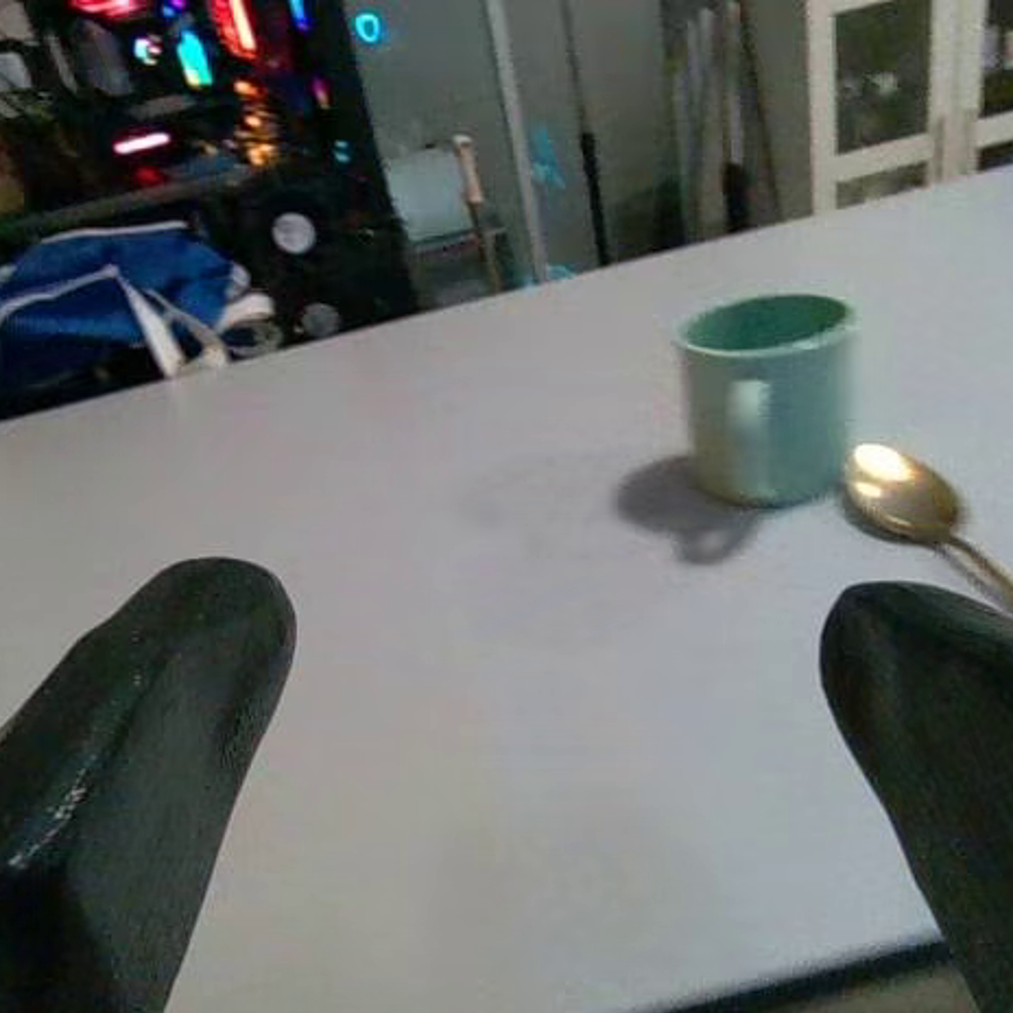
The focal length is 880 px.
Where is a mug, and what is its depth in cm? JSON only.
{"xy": [763, 359], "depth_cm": 35.8}
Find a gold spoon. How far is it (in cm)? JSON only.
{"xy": [898, 492], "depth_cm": 37.1}
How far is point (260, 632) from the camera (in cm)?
9.5
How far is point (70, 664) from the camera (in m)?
0.072
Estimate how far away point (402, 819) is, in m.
0.288
